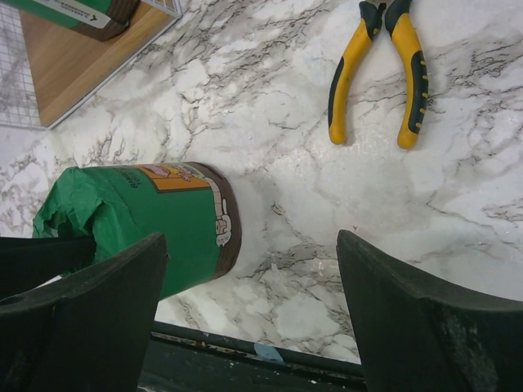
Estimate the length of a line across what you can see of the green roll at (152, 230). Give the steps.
Physical size ≈ 15.8 cm
Edges: (34, 236), (240, 227)
Size in the image = sqrt((240 - 34)^2 + (236 - 227)^2) = 206 px
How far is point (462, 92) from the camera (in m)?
0.197
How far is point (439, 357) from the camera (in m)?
0.063
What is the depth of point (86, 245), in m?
0.222
